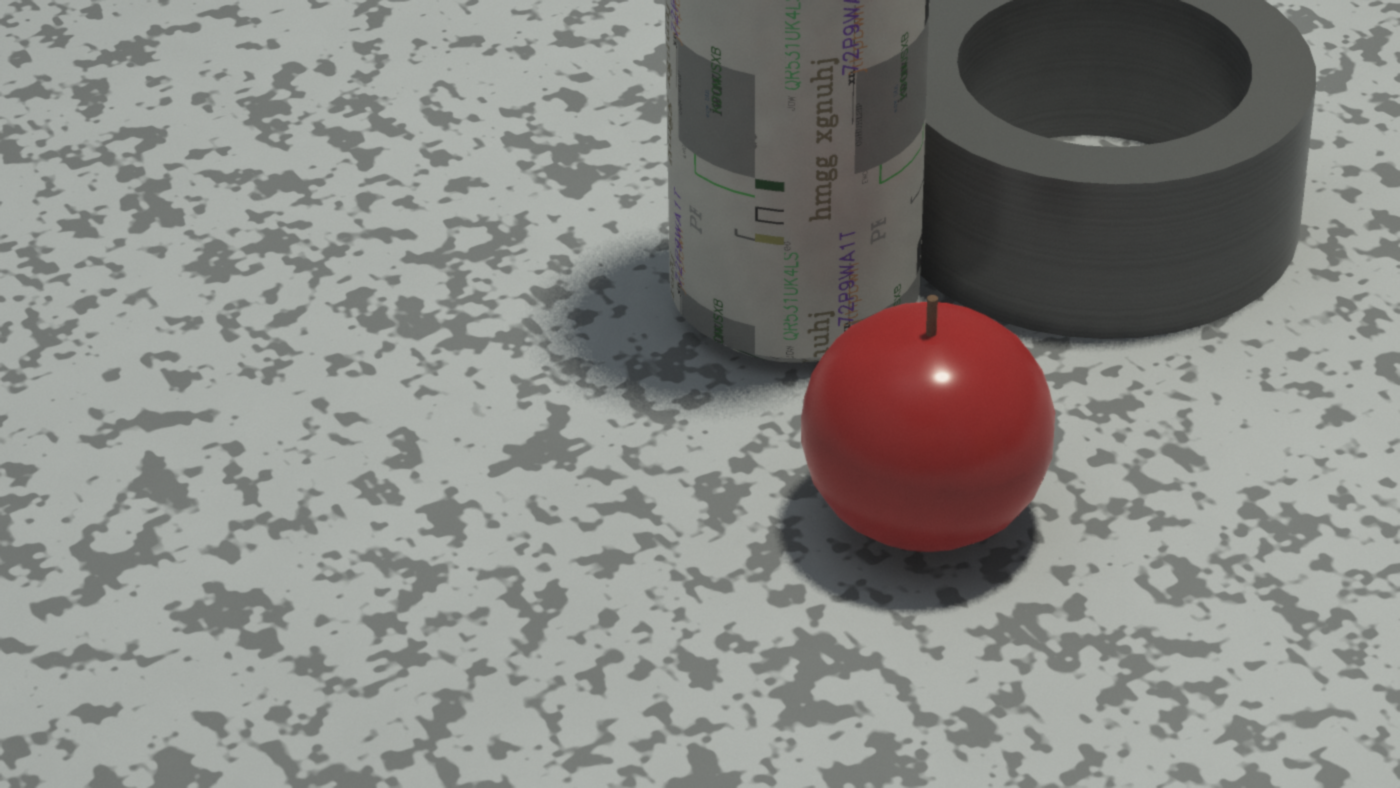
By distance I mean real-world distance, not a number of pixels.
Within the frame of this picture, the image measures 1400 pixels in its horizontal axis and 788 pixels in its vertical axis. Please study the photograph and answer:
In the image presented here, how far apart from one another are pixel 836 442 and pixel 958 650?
0.182ft

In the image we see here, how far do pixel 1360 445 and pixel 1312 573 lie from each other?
0.051 m

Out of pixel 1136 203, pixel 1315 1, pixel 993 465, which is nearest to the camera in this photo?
pixel 993 465

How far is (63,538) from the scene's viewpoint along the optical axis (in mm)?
882

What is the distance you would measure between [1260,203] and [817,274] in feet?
0.382

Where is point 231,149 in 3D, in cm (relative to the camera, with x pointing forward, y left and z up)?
(101.1, 12.8, 6.7)

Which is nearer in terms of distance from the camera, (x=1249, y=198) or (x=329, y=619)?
(x=329, y=619)

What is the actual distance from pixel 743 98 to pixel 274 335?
0.146 metres

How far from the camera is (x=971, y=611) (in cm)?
85.8

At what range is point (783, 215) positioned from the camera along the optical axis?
89.8cm

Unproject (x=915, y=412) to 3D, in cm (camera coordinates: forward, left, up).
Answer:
(83.9, -4.9, -0.4)

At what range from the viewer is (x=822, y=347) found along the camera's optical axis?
0.923m

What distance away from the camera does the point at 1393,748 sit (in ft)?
2.692

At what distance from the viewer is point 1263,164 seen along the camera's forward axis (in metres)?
0.924

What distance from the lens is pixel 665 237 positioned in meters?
0.976

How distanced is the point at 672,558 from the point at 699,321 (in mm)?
82

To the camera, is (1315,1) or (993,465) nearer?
(993,465)

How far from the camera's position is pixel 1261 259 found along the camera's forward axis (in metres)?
0.945

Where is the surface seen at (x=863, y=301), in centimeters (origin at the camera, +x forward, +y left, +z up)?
(91.9, -4.1, 2.3)

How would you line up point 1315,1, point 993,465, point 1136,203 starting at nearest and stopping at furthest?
point 993,465 → point 1136,203 → point 1315,1

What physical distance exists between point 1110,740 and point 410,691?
15.8cm

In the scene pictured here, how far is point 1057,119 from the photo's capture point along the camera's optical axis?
1.008 meters

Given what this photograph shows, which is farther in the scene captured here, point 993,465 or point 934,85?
point 934,85
